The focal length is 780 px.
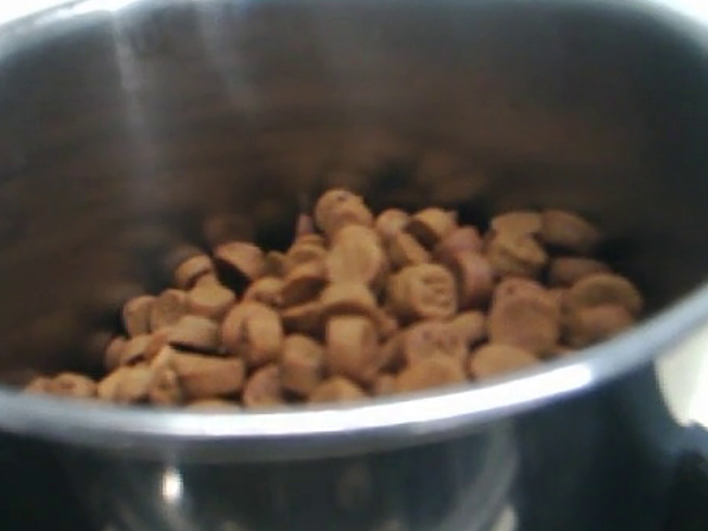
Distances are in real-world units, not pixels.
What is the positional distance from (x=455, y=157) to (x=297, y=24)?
37 millimetres

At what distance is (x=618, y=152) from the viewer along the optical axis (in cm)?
12.1

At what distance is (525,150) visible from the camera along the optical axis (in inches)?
5.32

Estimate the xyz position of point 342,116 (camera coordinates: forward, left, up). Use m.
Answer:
(0.144, 0.002, 0.028)

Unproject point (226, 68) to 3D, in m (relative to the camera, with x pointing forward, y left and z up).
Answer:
(0.139, 0.023, 0.036)

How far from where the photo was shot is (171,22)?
13.4 centimetres

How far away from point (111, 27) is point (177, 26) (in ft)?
0.039

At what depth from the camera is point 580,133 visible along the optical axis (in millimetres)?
127

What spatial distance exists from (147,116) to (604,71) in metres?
0.075

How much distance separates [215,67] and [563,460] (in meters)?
0.098

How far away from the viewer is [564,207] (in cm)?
13.4

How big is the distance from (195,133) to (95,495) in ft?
0.288

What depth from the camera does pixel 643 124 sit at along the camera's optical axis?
115mm

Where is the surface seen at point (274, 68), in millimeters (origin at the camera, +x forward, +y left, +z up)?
(141, 14, 36)

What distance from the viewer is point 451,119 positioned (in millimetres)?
140

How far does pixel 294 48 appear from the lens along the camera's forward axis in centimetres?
14.0

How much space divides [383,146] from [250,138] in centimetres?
2.5

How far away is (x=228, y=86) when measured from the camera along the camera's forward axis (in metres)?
0.140
